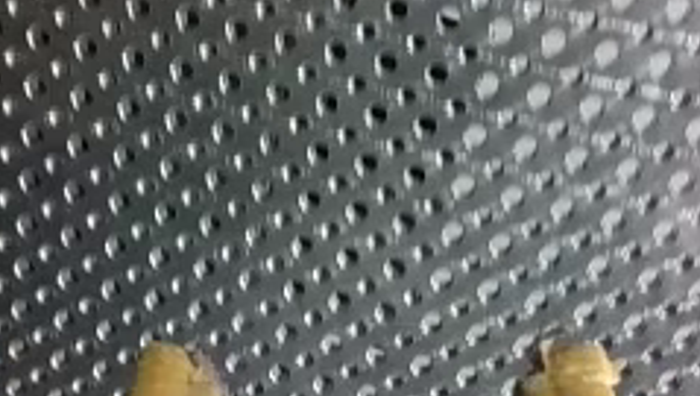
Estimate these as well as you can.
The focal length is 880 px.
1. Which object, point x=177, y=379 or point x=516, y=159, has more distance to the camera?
point x=516, y=159
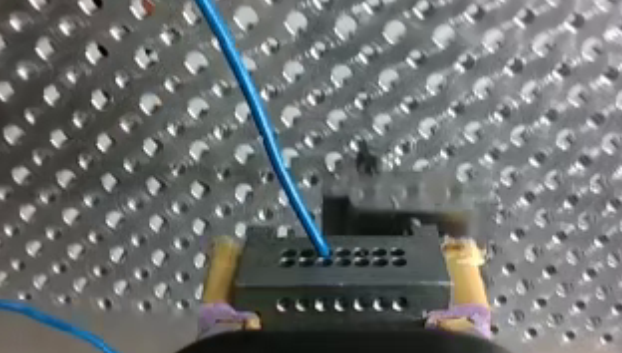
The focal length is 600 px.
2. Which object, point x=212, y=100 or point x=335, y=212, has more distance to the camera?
point x=212, y=100
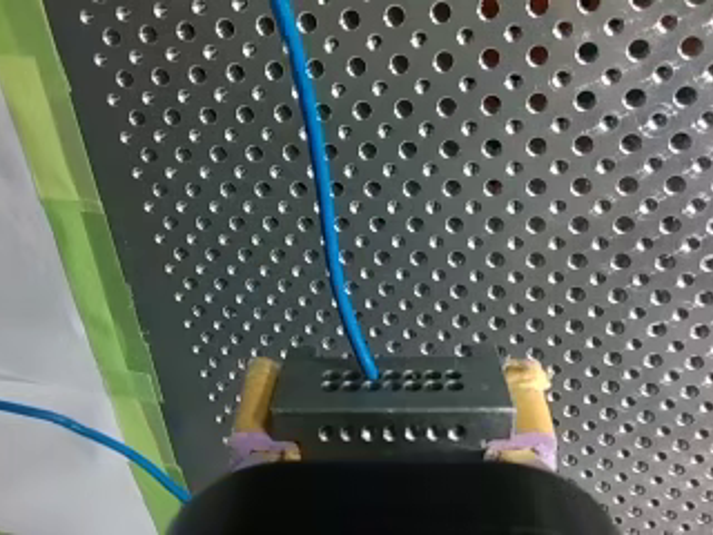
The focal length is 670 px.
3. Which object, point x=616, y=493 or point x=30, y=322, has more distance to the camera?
point x=30, y=322
